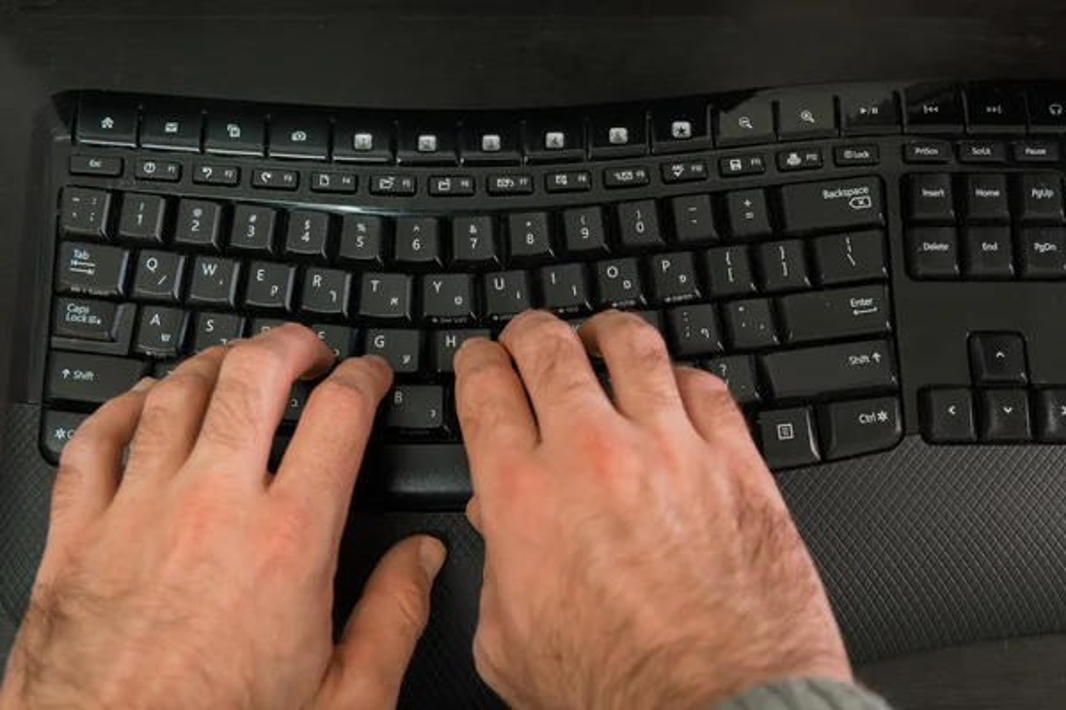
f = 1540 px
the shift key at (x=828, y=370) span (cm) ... 4.5
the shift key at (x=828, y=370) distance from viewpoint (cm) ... 53.1
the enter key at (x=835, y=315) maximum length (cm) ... 3.7
